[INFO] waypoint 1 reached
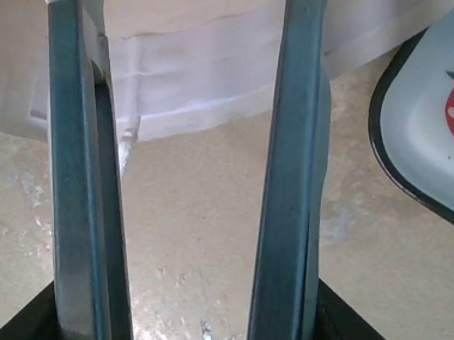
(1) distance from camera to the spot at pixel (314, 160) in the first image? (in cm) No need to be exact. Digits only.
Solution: 8
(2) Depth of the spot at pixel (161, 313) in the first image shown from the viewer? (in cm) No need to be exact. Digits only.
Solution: 28
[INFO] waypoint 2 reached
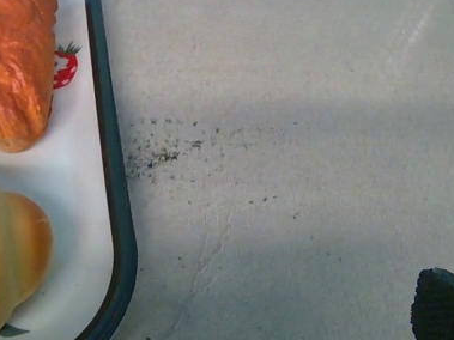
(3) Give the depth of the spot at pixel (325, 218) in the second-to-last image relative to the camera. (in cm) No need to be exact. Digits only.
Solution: 27
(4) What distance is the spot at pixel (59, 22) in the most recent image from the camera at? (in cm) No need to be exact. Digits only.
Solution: 26
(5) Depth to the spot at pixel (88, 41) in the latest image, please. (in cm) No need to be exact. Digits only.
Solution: 24
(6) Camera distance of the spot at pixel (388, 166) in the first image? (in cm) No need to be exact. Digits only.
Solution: 24
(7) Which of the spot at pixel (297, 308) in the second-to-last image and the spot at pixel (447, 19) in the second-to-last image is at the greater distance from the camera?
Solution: spot at pixel (447, 19) in the second-to-last image
